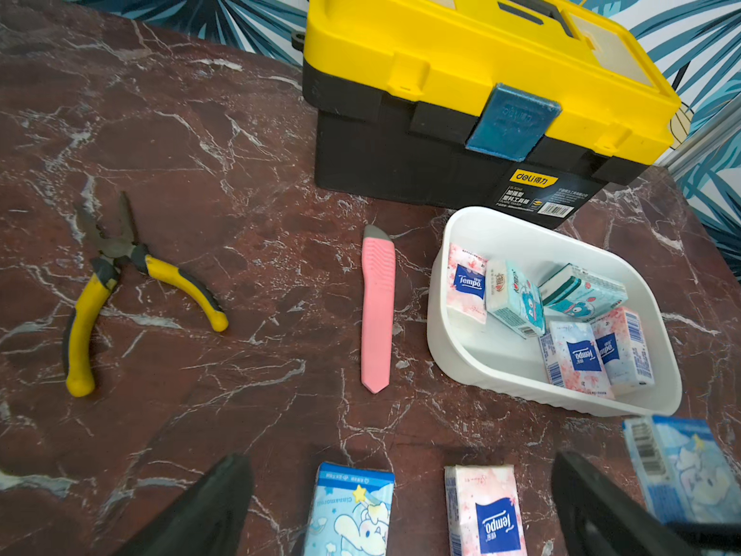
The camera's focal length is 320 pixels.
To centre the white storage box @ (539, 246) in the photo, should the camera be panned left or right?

right

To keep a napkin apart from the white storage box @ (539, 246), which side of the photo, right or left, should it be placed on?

left

